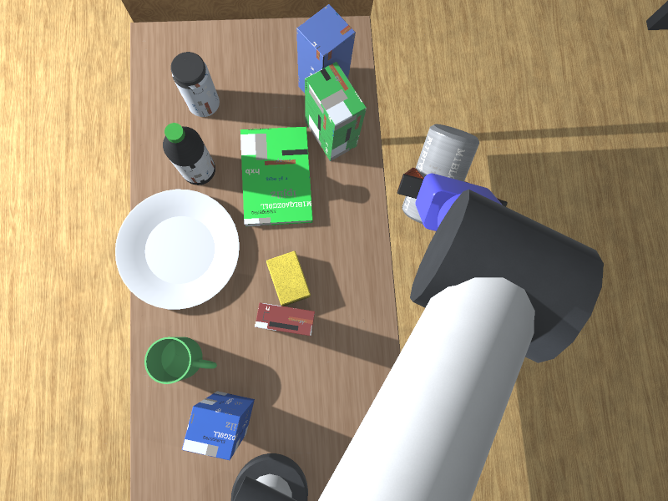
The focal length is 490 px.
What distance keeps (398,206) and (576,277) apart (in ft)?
5.07

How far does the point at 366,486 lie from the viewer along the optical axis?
267mm

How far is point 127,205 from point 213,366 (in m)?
1.18

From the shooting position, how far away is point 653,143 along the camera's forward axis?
198.9cm

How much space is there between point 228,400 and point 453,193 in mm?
553

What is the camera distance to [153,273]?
94.4 centimetres

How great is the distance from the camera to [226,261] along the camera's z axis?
94.5 cm

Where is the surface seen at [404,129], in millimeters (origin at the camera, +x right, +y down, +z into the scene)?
(280, -482, 1942)

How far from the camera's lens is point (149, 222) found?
956mm

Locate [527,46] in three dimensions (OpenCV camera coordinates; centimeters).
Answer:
(80.3, -84.8, 203.3)

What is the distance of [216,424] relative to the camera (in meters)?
0.72

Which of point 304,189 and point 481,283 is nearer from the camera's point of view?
point 481,283

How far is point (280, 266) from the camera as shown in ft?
3.03

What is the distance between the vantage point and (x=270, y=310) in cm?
77.3

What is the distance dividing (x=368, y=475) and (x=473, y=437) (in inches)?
2.69

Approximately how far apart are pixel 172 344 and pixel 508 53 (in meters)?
1.80

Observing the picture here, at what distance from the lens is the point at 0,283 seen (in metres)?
1.76

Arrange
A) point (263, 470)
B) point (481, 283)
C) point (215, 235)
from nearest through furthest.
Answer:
point (481, 283) < point (263, 470) < point (215, 235)

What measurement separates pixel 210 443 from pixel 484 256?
54.0 cm

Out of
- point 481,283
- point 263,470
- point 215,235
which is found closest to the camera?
point 481,283

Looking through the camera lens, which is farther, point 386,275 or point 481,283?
point 386,275

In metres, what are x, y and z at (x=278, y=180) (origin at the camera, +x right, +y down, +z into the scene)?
(-0.110, -0.138, 0.971)

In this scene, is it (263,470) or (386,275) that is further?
(386,275)
